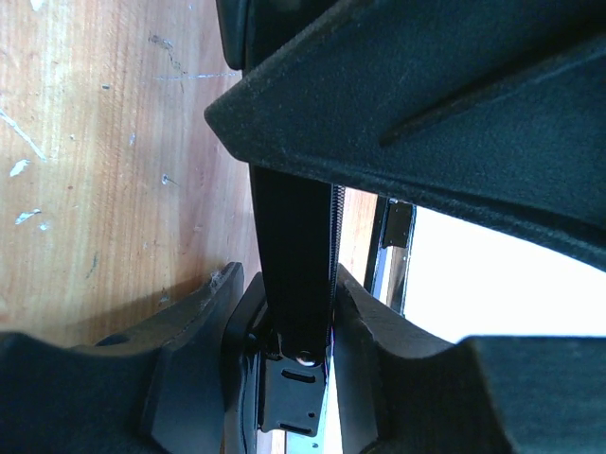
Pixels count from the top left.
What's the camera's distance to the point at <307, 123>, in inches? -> Somewhere near 2.8 in.
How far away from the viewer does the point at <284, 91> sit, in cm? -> 6.8 cm, roughly.
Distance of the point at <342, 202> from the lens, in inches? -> It's 3.5 in away.
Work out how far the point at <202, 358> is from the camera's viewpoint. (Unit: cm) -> About 8.7 cm.
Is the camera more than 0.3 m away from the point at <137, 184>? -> no
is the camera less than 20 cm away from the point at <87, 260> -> yes
